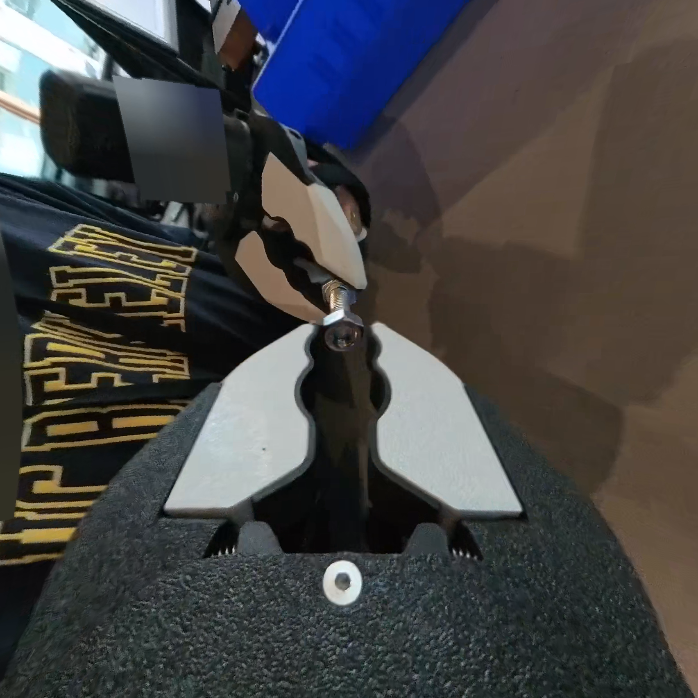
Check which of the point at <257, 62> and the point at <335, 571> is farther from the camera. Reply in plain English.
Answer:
That would be the point at <257, 62>.
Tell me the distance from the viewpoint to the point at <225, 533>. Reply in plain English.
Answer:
Roughly 6.0 cm from the viewpoint.
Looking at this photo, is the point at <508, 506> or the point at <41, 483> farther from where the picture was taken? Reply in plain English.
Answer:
the point at <41, 483>
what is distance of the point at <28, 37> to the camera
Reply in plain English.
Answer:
333.6 cm from the camera.
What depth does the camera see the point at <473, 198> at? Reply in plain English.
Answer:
22.2 cm or so.
